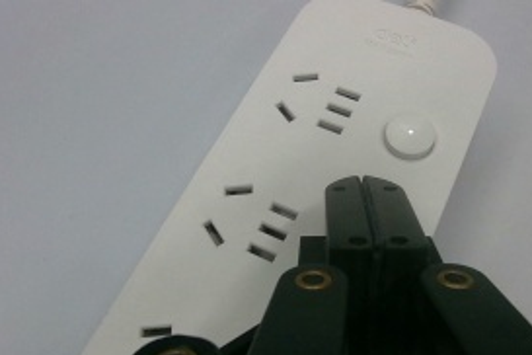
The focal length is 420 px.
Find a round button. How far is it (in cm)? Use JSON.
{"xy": [410, 135], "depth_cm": 12.6}
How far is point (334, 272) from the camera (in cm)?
7.6
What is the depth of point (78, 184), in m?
0.158
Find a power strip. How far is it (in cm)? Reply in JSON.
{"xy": [361, 106], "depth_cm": 13.2}
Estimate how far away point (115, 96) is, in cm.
17.3
